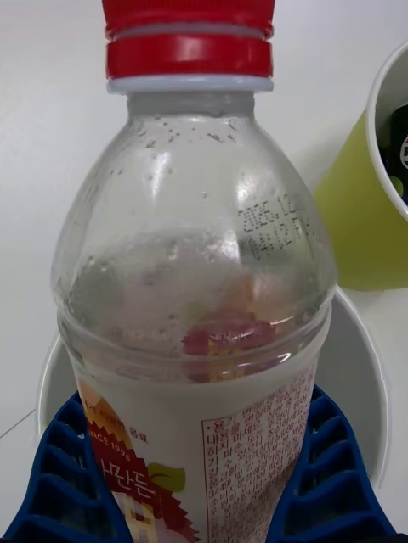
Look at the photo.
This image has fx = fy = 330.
Report the point-to-point distance between the gray bin at (x=361, y=382) and the spot at (x=360, y=241). (Unit: metres)
If something is missing from the image, reply "absent". Answer: The distance is about 0.147 m.
Give a pixel on a green bin, and its distance along the optical axis in metres. If something is missing from the image, reply "absent". Answer: (x=358, y=230), 0.305 m
What's the distance from my viewpoint to the spot at (x=292, y=130), in metres? Answer: Looks like 0.476 m.
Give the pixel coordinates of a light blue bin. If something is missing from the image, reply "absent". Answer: absent
